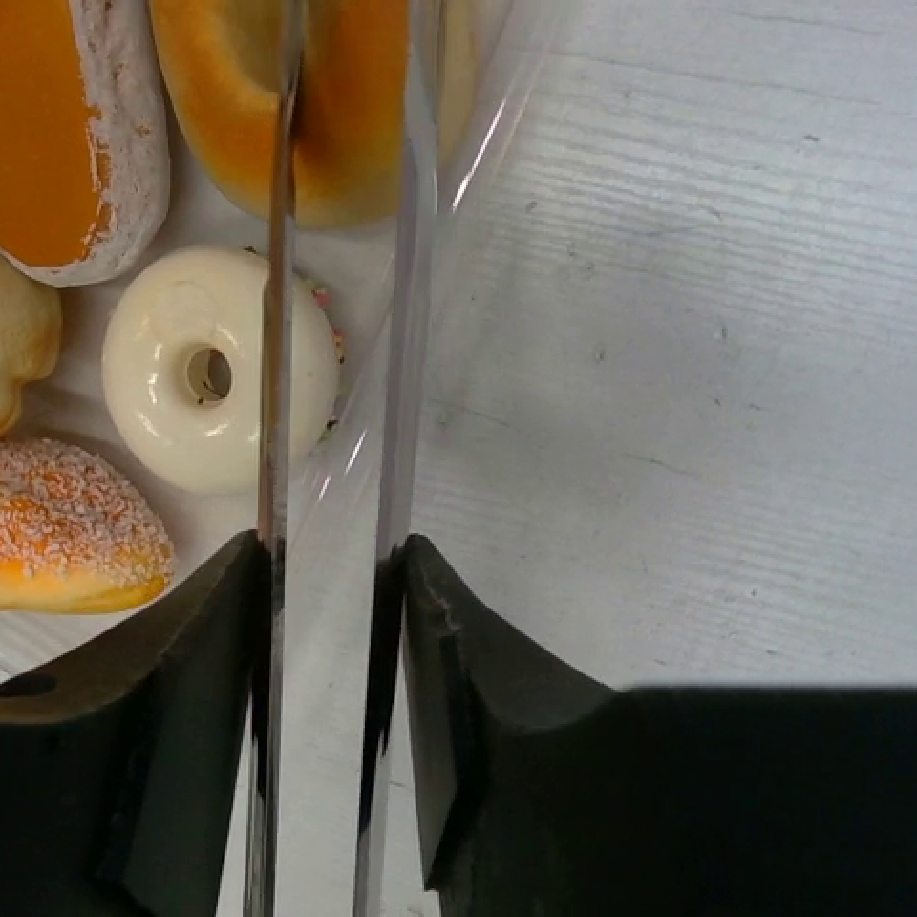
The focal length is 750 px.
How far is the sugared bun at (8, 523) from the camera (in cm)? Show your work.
True size: about 5.1 cm
Edges: (8, 442), (8, 608)
Size in pixels = 608 - 442 = 166 px
Distance from the camera = focal length * true size / size in pixels = 750 * 5.1 / 166 = 23.0 cm
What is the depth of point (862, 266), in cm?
17.8
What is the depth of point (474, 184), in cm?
20.0
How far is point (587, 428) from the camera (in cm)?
20.8
